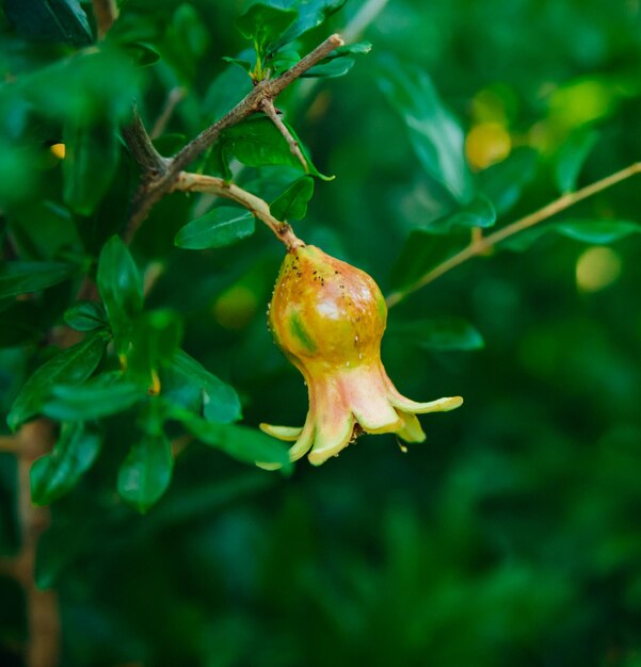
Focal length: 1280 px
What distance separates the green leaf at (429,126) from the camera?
35.8 cm
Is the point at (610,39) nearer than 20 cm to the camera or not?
no
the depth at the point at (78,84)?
20.4 cm
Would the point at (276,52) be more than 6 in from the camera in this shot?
yes
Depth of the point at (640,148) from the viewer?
48.5 cm
